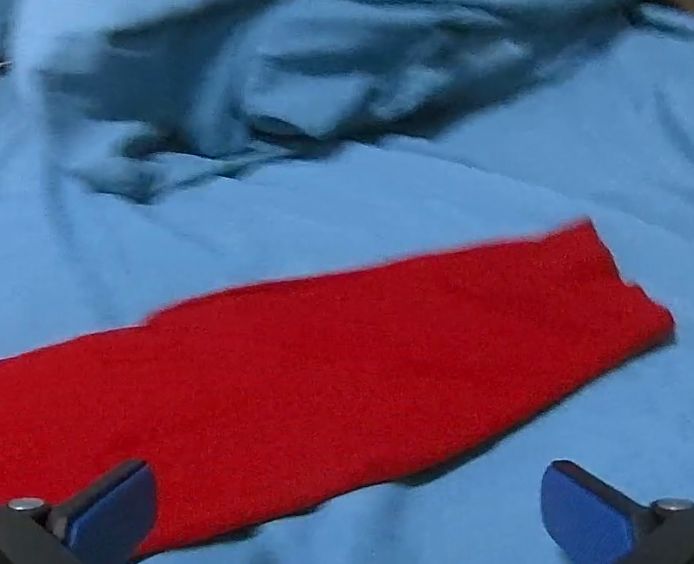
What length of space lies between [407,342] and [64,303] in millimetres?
191

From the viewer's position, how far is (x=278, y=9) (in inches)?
14.80

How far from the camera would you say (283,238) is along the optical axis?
0.314 metres

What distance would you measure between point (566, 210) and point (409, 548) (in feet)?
0.589

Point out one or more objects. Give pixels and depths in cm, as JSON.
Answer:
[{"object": "bunched blue duvet", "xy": [335, 2], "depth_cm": 37.2}]

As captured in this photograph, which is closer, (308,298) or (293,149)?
(308,298)

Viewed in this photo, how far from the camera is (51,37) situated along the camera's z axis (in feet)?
1.201

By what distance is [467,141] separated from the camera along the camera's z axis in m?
0.377

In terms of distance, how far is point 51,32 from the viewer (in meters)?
0.368

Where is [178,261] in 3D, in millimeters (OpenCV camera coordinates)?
(-85, -11, 318)

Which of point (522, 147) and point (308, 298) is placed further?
point (522, 147)

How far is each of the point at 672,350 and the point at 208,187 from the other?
11.11 inches

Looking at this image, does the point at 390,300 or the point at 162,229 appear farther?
the point at 162,229

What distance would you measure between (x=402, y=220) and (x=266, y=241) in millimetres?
67

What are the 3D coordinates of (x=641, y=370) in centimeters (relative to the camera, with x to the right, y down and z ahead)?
(10.1, 2.9, 20.4)

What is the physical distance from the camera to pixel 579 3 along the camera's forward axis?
0.413m

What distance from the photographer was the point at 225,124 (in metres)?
0.402

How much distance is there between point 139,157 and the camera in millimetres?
405
